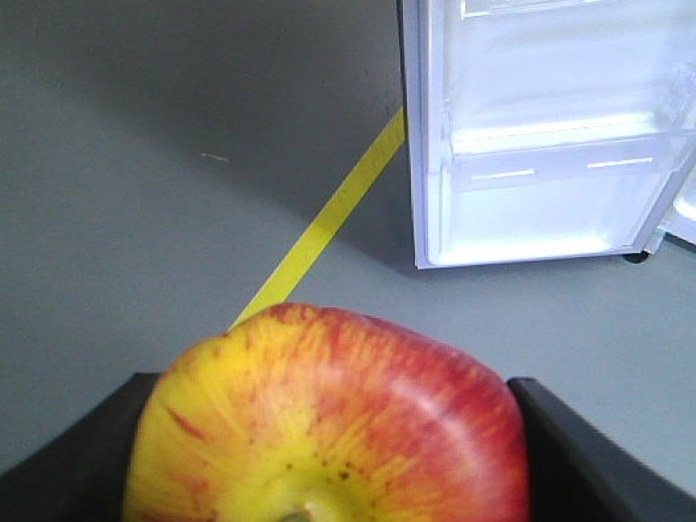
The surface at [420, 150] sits 83.5 centimeters from the camera.
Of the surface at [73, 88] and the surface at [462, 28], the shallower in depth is the surface at [462, 28].
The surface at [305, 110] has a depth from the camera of 144.7 centimeters.
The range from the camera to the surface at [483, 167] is 80.2 centimeters.
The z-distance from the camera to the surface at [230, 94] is 149.7 centimeters.
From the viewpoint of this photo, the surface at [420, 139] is 81.1 centimeters away.
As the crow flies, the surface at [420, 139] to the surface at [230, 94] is 80.8 centimeters.
